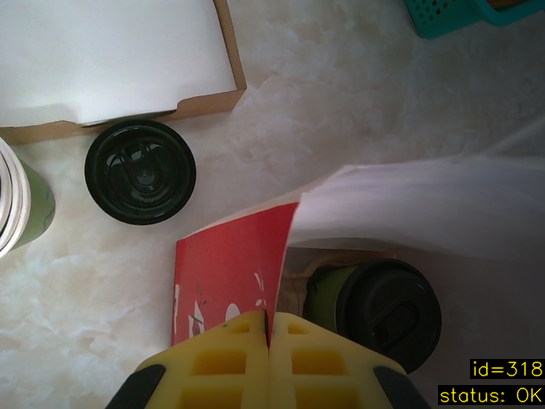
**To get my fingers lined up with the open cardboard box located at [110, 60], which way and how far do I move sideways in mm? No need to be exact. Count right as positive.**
-138

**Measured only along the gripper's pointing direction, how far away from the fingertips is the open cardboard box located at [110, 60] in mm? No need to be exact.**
242

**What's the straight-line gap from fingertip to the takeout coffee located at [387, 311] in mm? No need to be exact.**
178

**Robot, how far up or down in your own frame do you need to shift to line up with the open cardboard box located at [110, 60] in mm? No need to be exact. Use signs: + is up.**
60

